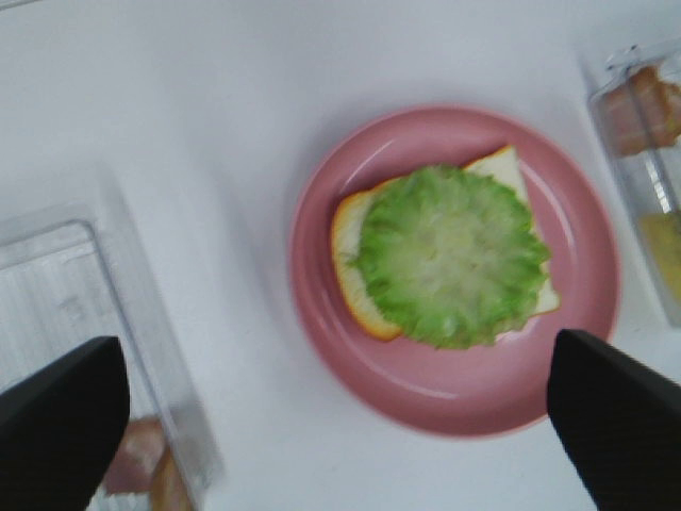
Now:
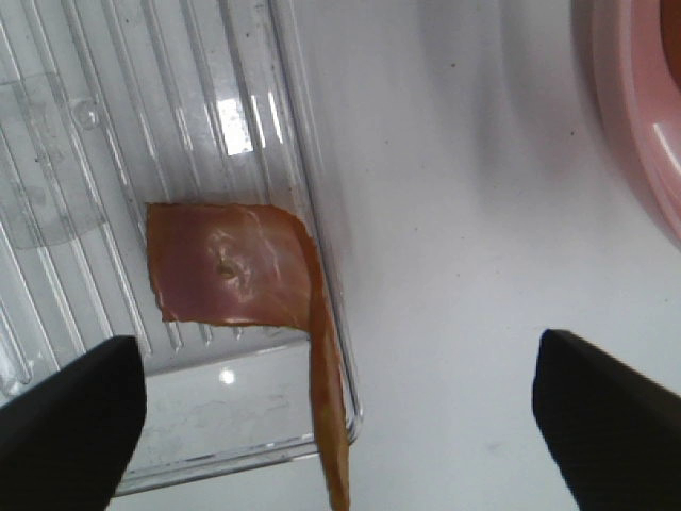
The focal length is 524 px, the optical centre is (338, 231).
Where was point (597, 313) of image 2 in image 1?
[361, 459]
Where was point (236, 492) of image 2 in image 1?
out of view
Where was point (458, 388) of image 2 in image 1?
out of view
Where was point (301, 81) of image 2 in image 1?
[166, 355]
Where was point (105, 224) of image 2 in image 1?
hidden
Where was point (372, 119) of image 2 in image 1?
[207, 368]
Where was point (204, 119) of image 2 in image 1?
hidden
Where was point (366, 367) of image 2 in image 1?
out of view
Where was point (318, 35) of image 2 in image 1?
[172, 331]
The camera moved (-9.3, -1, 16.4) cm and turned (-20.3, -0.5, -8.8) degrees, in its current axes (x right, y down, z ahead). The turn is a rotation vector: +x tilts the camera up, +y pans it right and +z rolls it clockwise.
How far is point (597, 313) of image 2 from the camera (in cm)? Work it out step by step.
Match in image 1: (361, 459)
Lens distortion: small
Without the rotation = (361, 459) rotated by (20.3, 0.5, 8.8) degrees = (345, 262)
Shift in x = 345 - 597 = -252 px
Pixels from centre = 345 - 338 = 7 px
Depth = (focal length · move right - pixels from centre · move ahead) / shift = (524 · (-9.3) - 7 · 16.4) / (-252) = (-4873.2 - 114.8) / (-252) = -4988 / (-252) = 19.8 cm
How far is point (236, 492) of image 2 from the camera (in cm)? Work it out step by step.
Match in image 1: out of view, so can't triangulate
Estimated depth ≈ 21.0 cm
